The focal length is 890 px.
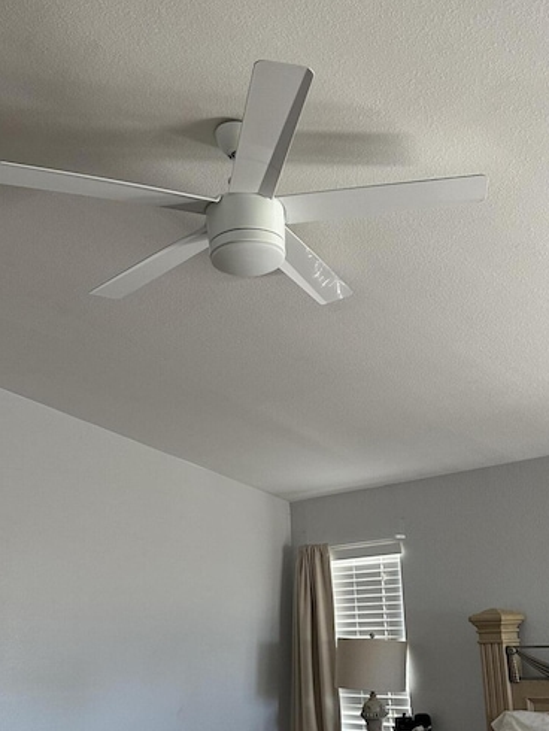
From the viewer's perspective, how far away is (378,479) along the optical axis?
4.93 m

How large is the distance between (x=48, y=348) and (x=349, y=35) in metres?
2.33

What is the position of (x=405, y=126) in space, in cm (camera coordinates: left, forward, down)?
(-34, 230, -61)

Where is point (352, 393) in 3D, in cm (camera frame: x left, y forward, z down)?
(-35, 390, 12)

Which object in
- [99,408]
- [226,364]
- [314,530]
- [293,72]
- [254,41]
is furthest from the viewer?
[314,530]

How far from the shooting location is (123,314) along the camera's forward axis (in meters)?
3.53

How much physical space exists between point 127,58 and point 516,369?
1.98 m

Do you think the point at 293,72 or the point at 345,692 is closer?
the point at 293,72

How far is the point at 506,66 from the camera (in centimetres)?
205

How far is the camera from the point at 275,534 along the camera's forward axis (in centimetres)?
538

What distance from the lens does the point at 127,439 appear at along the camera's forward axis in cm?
484

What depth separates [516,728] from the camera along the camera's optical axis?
3.65 metres

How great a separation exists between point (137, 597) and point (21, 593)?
0.64m

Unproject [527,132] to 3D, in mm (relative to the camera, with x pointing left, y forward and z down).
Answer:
(-641, 2238, -589)

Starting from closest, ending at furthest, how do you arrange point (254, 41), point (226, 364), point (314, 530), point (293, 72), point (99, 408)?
point (293, 72) < point (254, 41) < point (226, 364) < point (99, 408) < point (314, 530)

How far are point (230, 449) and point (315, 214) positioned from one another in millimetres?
2774

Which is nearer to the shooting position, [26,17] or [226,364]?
[26,17]

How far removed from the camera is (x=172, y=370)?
13.0ft

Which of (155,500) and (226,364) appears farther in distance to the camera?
(155,500)

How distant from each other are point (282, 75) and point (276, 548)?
4.04 meters

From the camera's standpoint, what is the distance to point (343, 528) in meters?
5.14

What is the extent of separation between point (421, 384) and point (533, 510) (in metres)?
1.01

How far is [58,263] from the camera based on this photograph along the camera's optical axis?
325 cm
